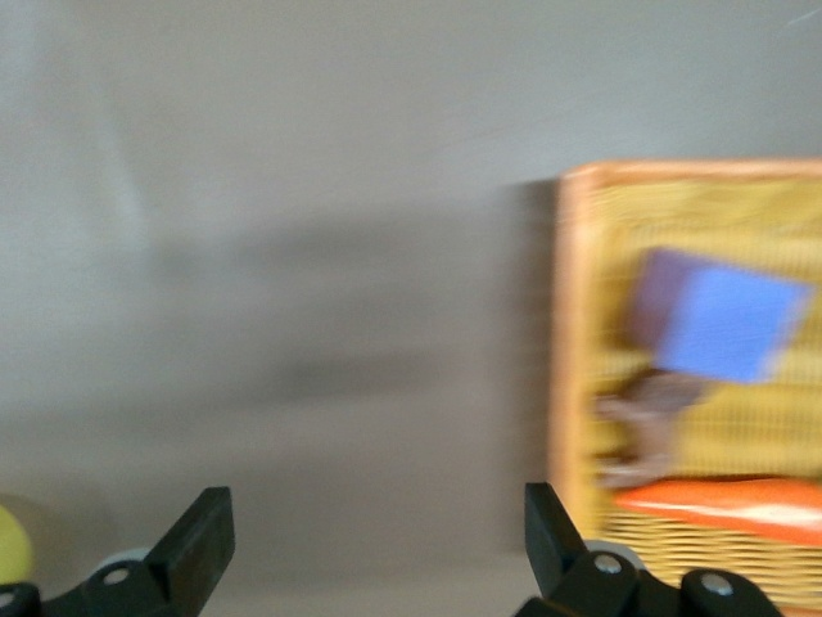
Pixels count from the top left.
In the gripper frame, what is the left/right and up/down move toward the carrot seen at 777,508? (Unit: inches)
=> Right by 10.3 inches / down by 3.7 inches
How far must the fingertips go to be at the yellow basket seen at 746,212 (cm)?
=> 27.8 centimeters
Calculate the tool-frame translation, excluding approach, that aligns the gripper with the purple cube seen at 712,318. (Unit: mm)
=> Right by 178 millimeters / up by 42 millimeters
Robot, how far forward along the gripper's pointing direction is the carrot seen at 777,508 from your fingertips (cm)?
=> 16.1 centimeters
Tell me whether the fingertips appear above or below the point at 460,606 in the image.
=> Above
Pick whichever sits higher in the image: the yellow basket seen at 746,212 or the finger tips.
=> The yellow basket seen at 746,212
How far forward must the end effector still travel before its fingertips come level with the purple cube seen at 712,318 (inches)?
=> 4.5 inches
